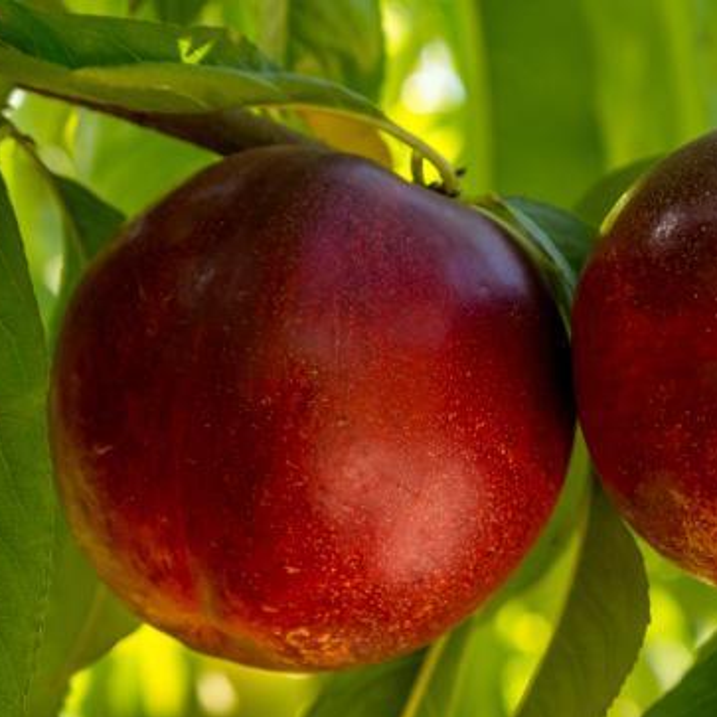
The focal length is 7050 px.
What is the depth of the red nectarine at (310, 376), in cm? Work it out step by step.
Endpoints: (310, 145), (310, 672)
True size ≈ 6.3 cm
Size in the image = 672 − 145 = 527 px
Depth = focal length × true size ÷ size in the image = 7050 × 6.3 ÷ 527 = 84.3 cm
